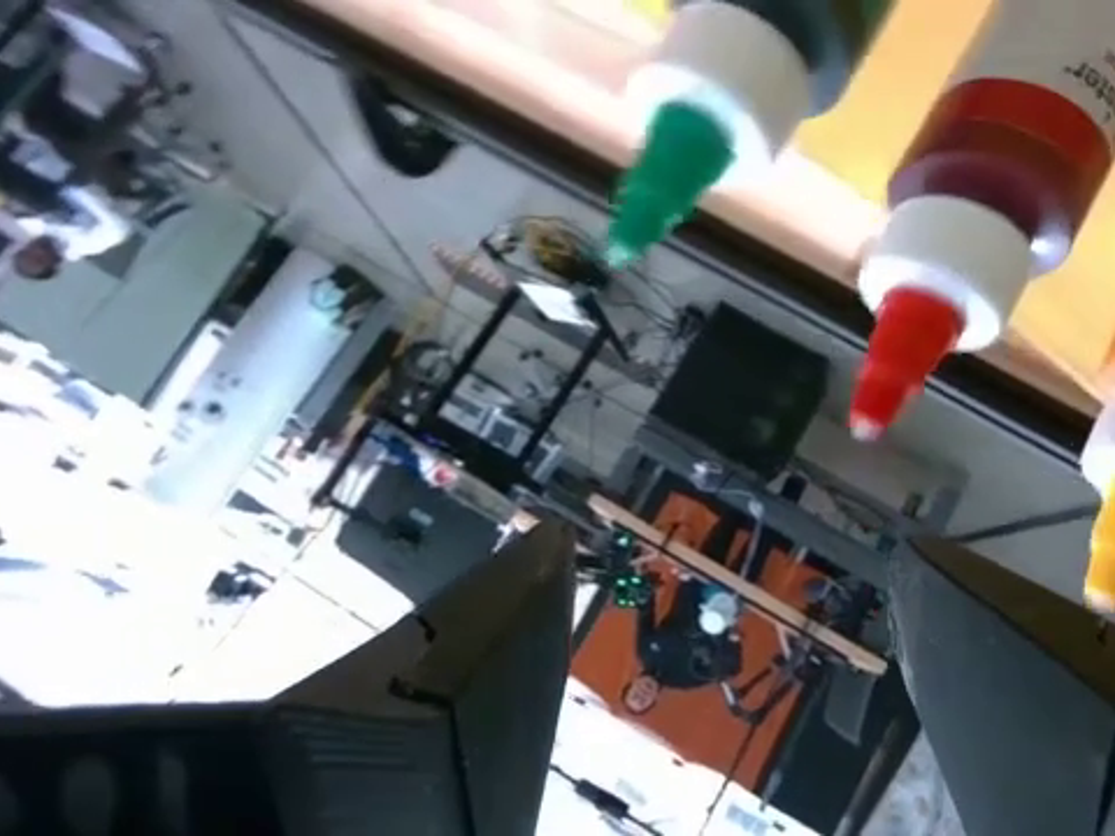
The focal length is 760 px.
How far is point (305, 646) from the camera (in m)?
4.602
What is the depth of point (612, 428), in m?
4.223
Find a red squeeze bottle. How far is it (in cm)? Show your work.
Position in the image: (993, 189)
Edge pixels: (904, 157), (1072, 242)
Size in pixels = sqrt((1072 - 904)^2 + (242 - 157)^2) = 188 px
Physical size: about 3.2 cm
Depth = focal length * physical size / size in pixels = 760 * 3.2 / 188 = 12.9 cm
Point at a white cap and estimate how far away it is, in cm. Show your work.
Position in the image: (951, 251)
Edge pixels: (881, 234), (1016, 302)
Size in pixels = sqrt((1016 - 881)^2 + (302 - 234)^2) = 151 px
Physical size: about 2.5 cm
Depth = focal length * physical size / size in pixels = 760 * 2.5 / 151 = 12.6 cm
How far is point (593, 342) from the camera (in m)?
3.266
